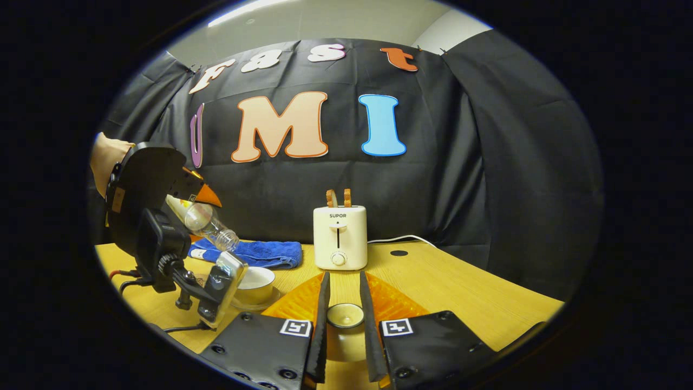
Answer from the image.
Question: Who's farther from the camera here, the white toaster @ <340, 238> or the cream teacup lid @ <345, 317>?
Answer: My answer is the white toaster.

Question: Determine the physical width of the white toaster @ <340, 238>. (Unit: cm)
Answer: Maybe 12.6cm.

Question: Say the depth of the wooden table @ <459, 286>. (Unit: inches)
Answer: It's 9.7in away.

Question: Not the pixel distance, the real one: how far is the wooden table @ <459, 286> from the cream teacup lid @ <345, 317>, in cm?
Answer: About 29.0cm apart.

